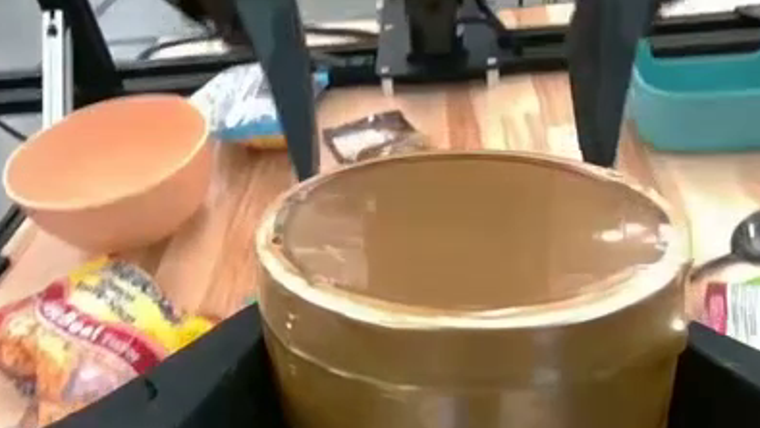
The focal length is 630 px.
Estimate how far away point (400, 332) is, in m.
0.064
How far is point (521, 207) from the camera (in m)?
0.094
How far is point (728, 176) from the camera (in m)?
0.486
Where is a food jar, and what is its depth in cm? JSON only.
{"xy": [477, 353], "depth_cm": 6.4}
